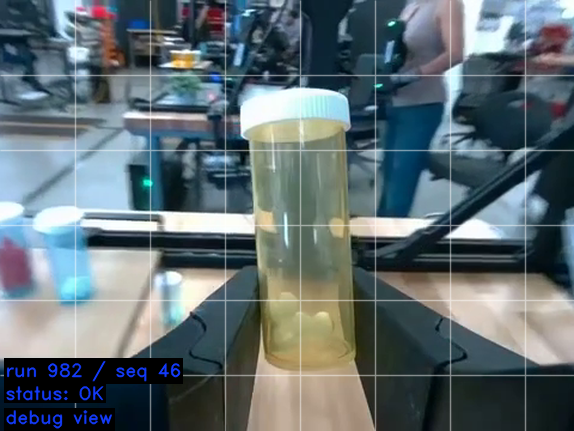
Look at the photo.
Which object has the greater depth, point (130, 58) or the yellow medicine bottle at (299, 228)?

Point (130, 58)

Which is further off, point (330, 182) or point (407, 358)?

Point (330, 182)

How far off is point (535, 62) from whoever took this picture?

391.0 centimeters

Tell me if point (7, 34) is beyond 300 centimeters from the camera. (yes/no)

Yes

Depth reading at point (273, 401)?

36.5 centimeters

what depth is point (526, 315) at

50.6 centimeters

